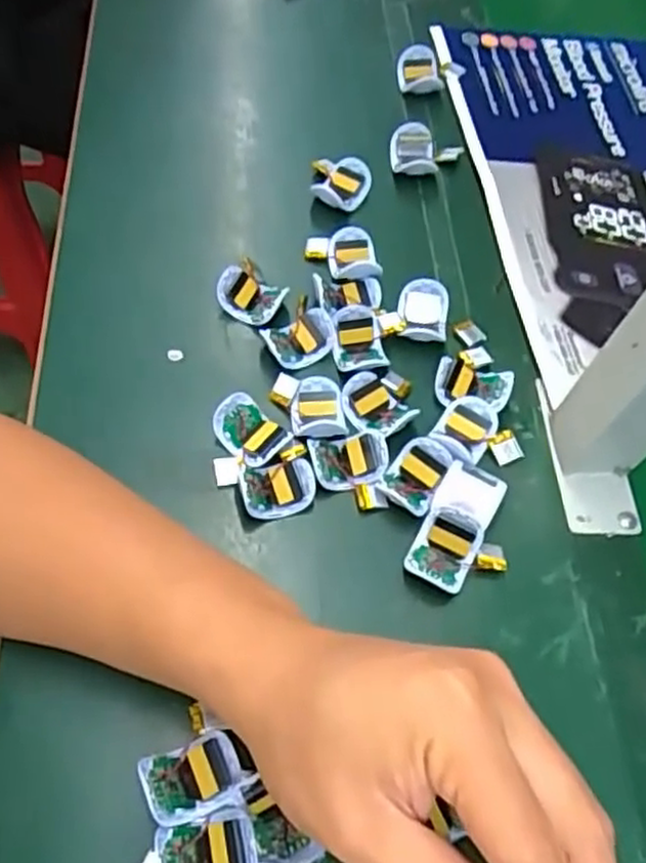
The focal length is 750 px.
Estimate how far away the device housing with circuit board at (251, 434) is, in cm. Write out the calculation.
Edges: (219, 404), (275, 455)
Actual size ≈ 4.2 cm
Apparent size = √((275 − 219)² + (455 − 404)²) = 76 px
Distance = focal length × actual size ÷ apparent size = 750 × 4.2 ÷ 76 = 41.4 cm
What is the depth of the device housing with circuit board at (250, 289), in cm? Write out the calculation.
Edges: (220, 274), (276, 314)
Actual size ≈ 4.4 cm
Apparent size = √((276 − 220)² + (314 − 274)²) = 69 px
Distance = focal length × actual size ÷ apparent size = 750 × 4.4 ÷ 69 = 47.8 cm
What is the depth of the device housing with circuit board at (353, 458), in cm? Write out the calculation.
Edges: (311, 460), (389, 460)
Actual size ≈ 4.3 cm
Apparent size = 389 − 311 = 78 px
Distance = focal length × actual size ÷ apparent size = 750 × 4.3 ÷ 78 = 41.3 cm
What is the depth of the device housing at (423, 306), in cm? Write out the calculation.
Edges: (423, 277), (423, 342)
Actual size ≈ 4.0 cm
Apparent size = 342 − 277 = 65 px
Distance = focal length × actual size ÷ apparent size = 750 × 4.0 ÷ 65 = 46.2 cm
